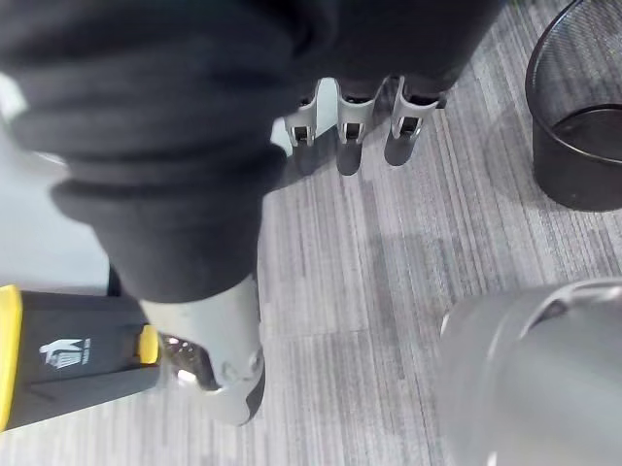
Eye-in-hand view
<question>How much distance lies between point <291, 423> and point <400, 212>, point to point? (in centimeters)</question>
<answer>54.7</answer>
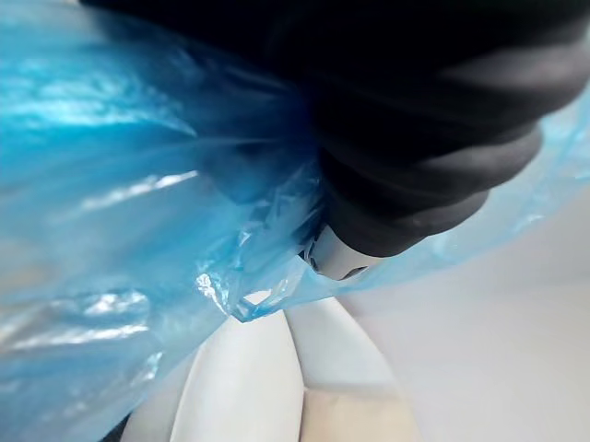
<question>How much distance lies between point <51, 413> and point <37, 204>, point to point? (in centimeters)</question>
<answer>9.0</answer>
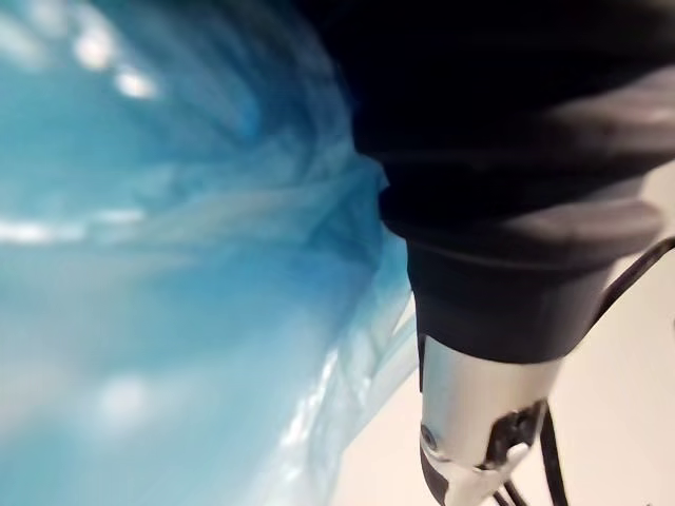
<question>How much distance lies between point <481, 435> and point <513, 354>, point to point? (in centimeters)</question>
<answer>4.4</answer>
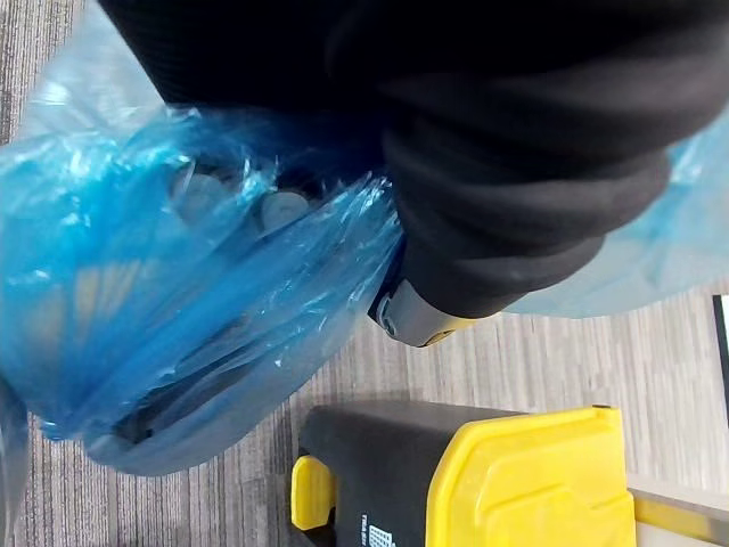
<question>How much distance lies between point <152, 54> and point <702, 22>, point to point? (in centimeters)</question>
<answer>9.5</answer>
